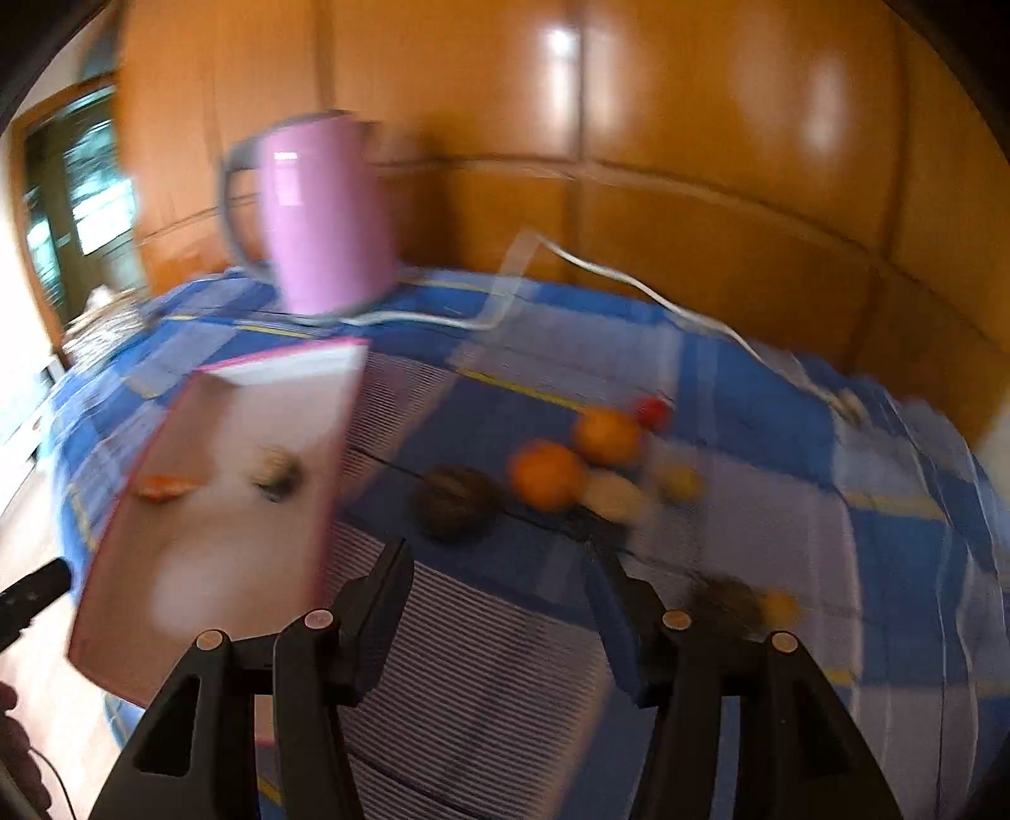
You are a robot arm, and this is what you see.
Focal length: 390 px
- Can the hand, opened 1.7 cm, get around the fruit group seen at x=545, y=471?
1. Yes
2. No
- 2.
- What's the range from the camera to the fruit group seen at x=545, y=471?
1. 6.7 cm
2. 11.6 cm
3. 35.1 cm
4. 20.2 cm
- 4.
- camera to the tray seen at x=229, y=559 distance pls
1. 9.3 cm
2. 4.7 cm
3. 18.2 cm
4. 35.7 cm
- 3.
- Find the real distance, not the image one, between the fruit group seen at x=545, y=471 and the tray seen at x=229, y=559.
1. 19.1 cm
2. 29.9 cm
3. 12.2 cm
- 1.
